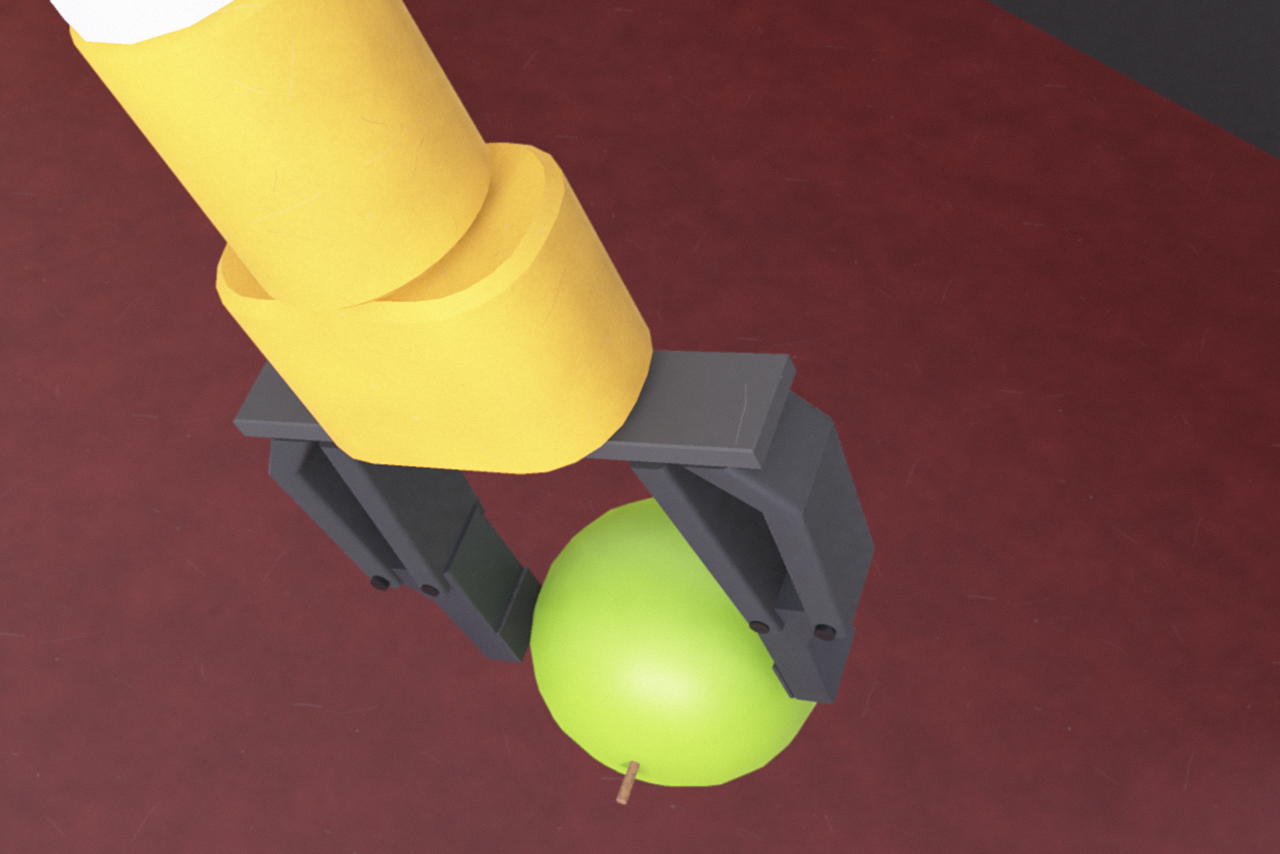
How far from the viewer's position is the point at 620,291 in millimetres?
329

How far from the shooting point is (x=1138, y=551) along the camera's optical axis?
1.683 meters

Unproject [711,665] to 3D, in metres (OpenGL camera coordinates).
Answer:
(0.016, -0.055, -0.399)

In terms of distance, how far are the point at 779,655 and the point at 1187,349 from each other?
1.600 metres

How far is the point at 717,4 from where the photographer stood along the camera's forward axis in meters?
2.299

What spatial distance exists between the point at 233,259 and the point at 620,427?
80mm

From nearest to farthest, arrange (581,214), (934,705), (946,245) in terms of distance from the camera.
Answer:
(581,214), (934,705), (946,245)

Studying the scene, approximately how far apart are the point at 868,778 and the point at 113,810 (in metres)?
0.636

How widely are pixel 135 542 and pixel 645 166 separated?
2.500ft

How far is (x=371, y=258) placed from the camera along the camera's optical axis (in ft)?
0.967

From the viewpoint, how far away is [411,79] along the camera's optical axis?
28.6cm

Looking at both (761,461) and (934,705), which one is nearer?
(761,461)

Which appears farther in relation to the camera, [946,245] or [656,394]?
[946,245]

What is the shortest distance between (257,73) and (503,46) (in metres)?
1.999

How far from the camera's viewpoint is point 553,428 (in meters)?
0.323

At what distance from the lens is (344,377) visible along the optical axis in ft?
1.068

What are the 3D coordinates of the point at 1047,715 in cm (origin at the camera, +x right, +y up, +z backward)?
(36.3, -25.7, -154.9)

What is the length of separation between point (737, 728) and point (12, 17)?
207.3cm

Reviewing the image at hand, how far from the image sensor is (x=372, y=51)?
0.909 feet

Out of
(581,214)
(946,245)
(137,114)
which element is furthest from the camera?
(946,245)

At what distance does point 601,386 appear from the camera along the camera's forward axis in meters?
0.324

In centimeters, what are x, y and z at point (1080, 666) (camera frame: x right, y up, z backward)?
(40.2, -21.8, -158.7)
